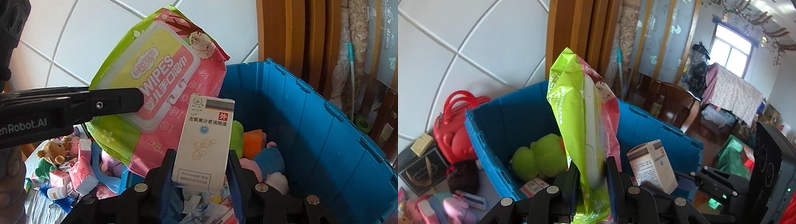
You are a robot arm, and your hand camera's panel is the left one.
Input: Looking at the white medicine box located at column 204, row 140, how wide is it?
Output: Roughly 31 millimeters.
